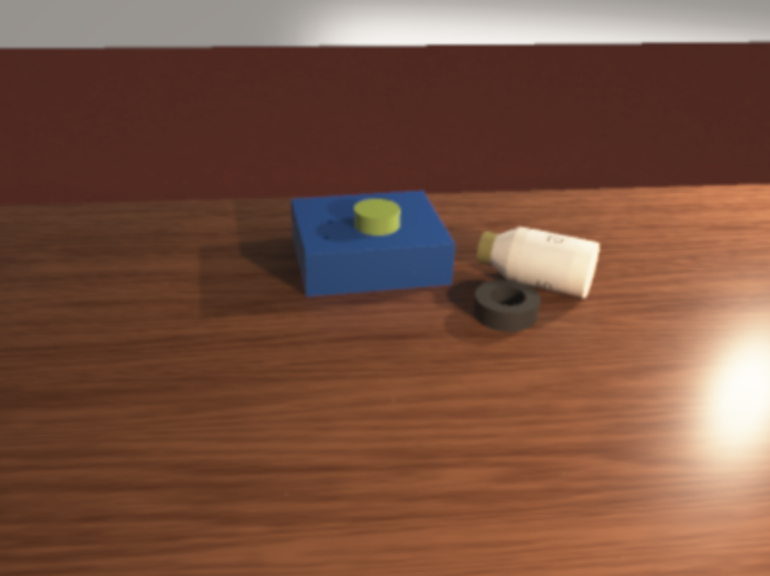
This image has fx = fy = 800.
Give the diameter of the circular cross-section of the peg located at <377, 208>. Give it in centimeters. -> 4 cm
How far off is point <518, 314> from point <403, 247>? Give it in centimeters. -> 12 cm
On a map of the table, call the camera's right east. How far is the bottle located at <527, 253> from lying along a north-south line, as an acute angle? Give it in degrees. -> 67°
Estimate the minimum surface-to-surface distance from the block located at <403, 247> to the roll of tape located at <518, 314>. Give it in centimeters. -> 4 cm
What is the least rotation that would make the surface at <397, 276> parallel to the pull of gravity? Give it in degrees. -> 0°
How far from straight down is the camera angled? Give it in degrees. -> 60°
